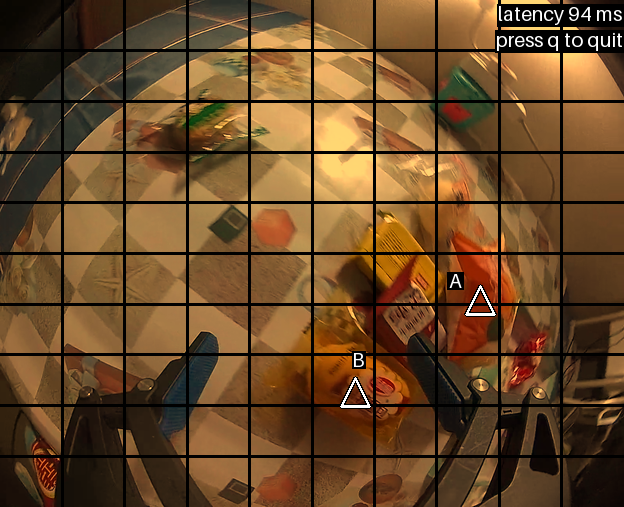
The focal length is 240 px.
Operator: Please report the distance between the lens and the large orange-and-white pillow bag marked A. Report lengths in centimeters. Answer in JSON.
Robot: {"value_cm": 13.4}
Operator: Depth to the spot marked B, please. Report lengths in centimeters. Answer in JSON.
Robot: {"value_cm": 12.6}
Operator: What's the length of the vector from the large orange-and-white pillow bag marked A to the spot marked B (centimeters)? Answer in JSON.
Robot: {"value_cm": 10.4}
